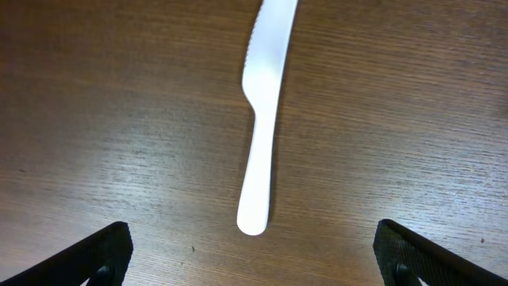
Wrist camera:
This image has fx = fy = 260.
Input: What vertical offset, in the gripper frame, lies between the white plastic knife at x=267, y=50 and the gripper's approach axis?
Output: Estimate: 56 millimeters up.
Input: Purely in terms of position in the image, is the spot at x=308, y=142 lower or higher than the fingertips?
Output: The spot at x=308, y=142 is higher in the image.
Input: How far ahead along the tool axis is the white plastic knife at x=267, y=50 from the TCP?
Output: Something like 80 millimeters.
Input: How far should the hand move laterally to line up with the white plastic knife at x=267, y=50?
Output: 7 millimeters to the right or so.
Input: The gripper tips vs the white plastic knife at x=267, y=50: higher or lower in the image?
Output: In the image, the gripper tips appear lower than the white plastic knife at x=267, y=50.
